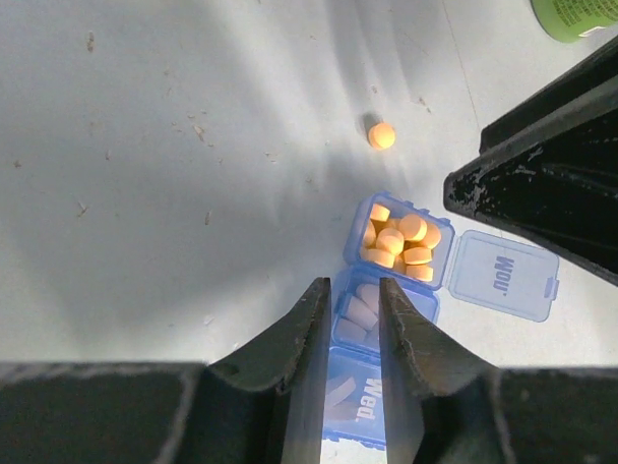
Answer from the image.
lens-to-point (306,374) distance:
79 millimetres
3D dist point (409,194) to point (306,374):
122 millimetres
depth reading for point (546,81):
226 millimetres
point (409,194) depth:
185 millimetres
closer: point (406,93) or point (522,219):
Point (522,219)
distance camera to point (26,265):
130 millimetres
lens-to-point (445,73) distance:
197 millimetres
